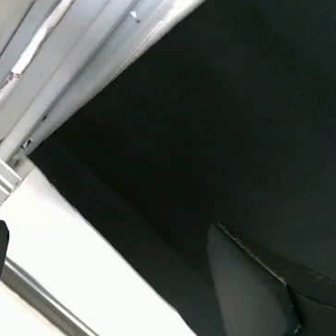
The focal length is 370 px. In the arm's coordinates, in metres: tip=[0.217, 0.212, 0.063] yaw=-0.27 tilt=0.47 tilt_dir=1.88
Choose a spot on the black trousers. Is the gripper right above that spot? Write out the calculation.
Black trousers: at (274, 120)
Spot straight below the gripper: (137, 170)
Error right in the image: about 0.063 m
Error up in the image: about 0.035 m
Image right, in the arm's axes = (cos(yaw), sin(yaw)) = (cos(-0.27), sin(-0.27)) = (0.964, -0.267)
Image up, in the arm's axes = (-sin(yaw), cos(yaw)) = (0.267, 0.964)
Move = error right * image right + error up * image up = 0.063 * (0.964, -0.267) + 0.035 * (0.267, 0.964) = (0.070, 0.017) m
Goal = tip + move = (0.217, 0.212) + (0.070, 0.017) = (0.287, 0.229) m
Distance to move = sqrt(0.070^2 + 0.017^2) = 0.072 m
Lined up (within 0.02 m)? 0.072 >= 0.02, so no
